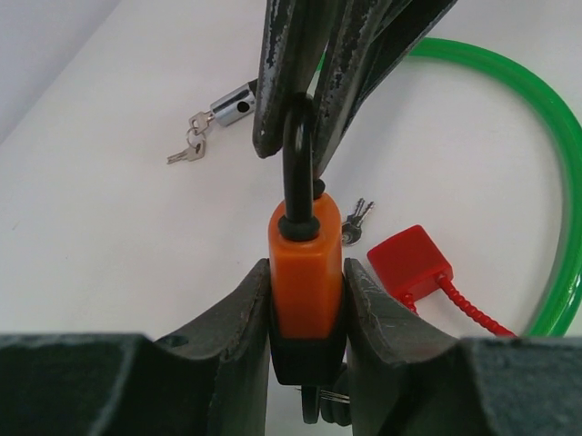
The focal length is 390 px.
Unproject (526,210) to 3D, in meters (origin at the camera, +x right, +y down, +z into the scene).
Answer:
(0.123, -0.004, 0.195)

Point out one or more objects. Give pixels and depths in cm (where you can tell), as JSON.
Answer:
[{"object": "orange padlock", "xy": [304, 240], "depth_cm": 9.4}, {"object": "red tag", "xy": [408, 260], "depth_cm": 19.3}, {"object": "black shackle", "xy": [297, 154], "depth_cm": 8.9}, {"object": "green cable", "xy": [579, 182]}]

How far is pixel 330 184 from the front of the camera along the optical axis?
0.857 feet

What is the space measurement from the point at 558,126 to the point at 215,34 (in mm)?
365

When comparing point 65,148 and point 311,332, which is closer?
point 311,332

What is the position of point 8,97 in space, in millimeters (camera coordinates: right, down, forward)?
(-379, -162, 550)

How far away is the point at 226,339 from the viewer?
0.245ft

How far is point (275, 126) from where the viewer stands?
9.6cm

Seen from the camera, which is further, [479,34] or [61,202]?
[61,202]

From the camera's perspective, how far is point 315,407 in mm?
117

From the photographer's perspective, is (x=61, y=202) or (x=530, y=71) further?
(x=61, y=202)

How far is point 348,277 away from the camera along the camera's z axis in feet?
0.392

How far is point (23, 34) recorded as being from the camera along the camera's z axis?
54.9cm

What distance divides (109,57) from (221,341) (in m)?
0.567

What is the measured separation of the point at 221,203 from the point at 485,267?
190mm

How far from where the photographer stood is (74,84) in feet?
1.766

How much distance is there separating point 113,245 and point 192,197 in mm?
80

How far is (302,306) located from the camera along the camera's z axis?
0.098 metres
